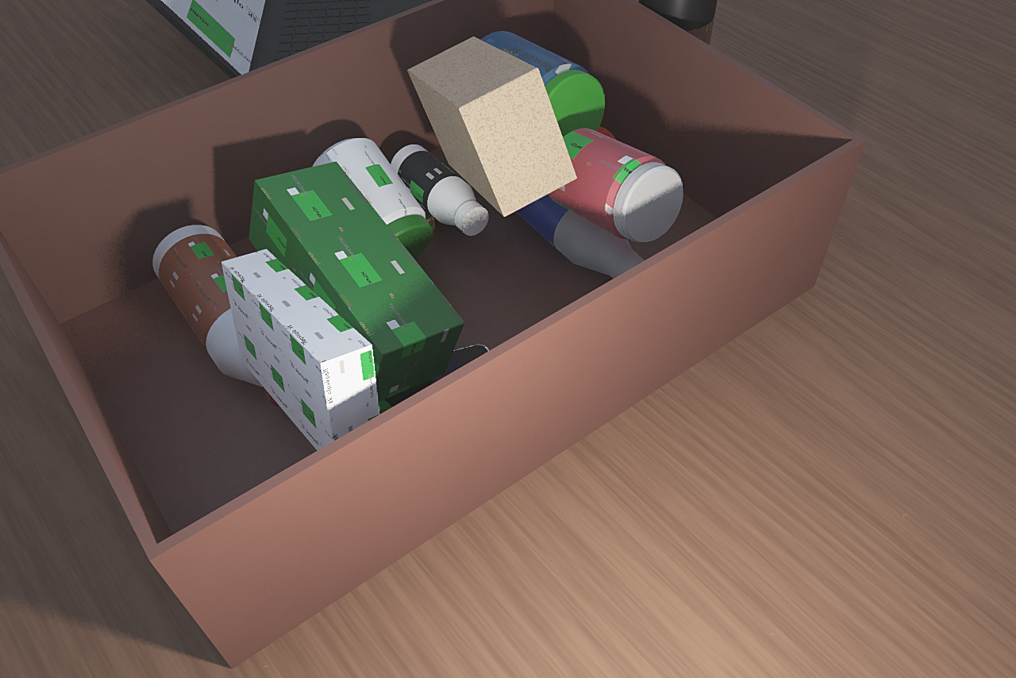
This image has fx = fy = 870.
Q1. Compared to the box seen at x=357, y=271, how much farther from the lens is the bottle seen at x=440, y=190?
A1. Around 13.0 centimetres

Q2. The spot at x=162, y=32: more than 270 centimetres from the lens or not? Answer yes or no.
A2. No

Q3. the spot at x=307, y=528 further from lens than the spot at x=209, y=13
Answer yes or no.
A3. No

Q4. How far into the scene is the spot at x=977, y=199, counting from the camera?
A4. Around 89.9 centimetres

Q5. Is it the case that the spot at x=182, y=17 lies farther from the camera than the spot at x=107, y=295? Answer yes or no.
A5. Yes

